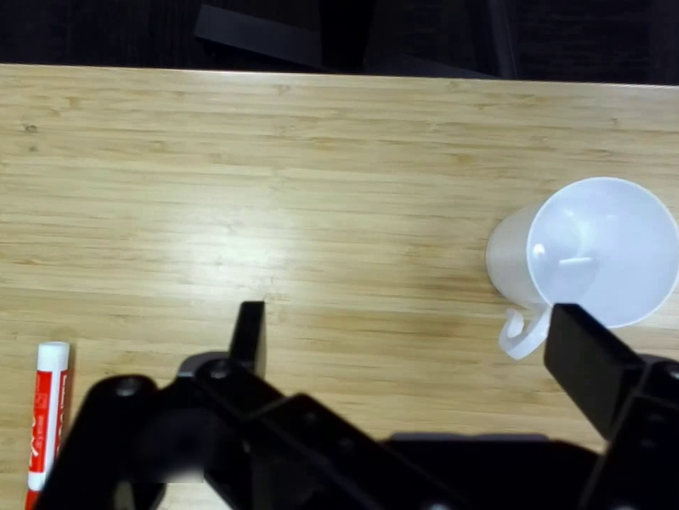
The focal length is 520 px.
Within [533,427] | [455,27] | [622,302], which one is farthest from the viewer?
[455,27]

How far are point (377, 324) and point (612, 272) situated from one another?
13.8 centimetres

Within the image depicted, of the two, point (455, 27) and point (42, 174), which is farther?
point (455, 27)

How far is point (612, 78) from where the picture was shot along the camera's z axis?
43.15 inches

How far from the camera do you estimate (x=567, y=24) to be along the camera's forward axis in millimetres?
1098

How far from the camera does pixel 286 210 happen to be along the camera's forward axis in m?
0.343

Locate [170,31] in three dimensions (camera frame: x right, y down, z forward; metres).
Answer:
(-0.373, -0.492, 1.126)

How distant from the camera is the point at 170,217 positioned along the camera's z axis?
34.4 cm

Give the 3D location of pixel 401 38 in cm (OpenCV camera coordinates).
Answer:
(12.9, -45.4, 110.0)

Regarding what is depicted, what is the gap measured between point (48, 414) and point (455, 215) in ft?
0.963

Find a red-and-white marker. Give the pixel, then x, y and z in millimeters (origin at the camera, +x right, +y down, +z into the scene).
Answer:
[47, 414], at (-189, 103, 326)

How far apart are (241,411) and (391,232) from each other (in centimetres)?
25.4

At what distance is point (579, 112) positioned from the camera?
34.2cm

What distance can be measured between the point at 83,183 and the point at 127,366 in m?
0.128

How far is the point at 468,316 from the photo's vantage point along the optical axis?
0.340 m

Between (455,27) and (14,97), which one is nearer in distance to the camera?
(14,97)

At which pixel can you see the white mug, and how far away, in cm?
(595, 248), 29.4 cm

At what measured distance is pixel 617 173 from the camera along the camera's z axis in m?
0.341

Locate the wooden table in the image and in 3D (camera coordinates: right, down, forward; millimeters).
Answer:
[256, 163], at (-56, -61, 344)

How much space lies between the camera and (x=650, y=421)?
0.095m
